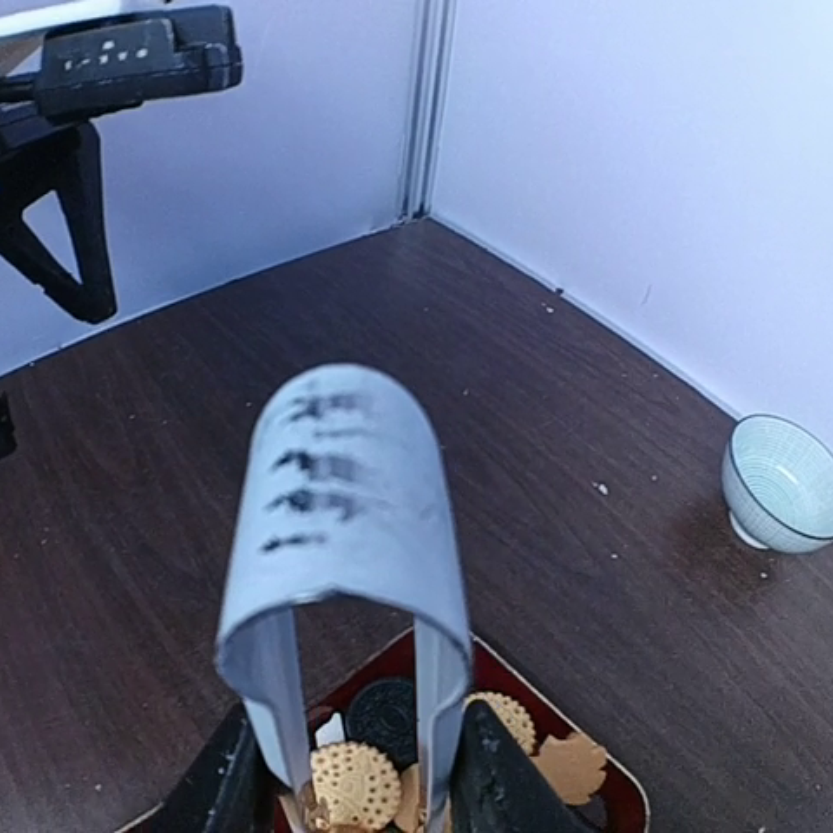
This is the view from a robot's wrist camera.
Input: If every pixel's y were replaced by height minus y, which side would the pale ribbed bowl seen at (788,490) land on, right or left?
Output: right
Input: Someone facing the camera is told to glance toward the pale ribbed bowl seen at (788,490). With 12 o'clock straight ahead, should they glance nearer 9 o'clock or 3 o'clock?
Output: 9 o'clock
